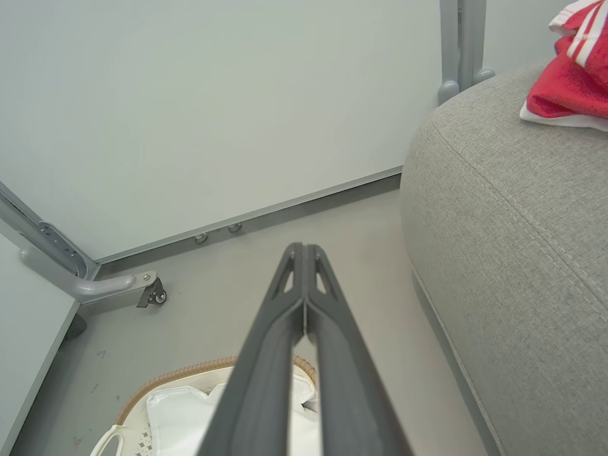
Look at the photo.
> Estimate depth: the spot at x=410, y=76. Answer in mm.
581 millimetres
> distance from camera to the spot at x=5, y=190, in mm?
639 millimetres
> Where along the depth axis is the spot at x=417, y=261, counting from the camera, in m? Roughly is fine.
0.43 metres
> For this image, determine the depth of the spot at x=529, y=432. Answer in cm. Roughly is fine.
22 centimetres
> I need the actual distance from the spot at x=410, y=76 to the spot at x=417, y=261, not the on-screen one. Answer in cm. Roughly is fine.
37 centimetres
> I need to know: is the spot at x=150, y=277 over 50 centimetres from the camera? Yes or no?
yes
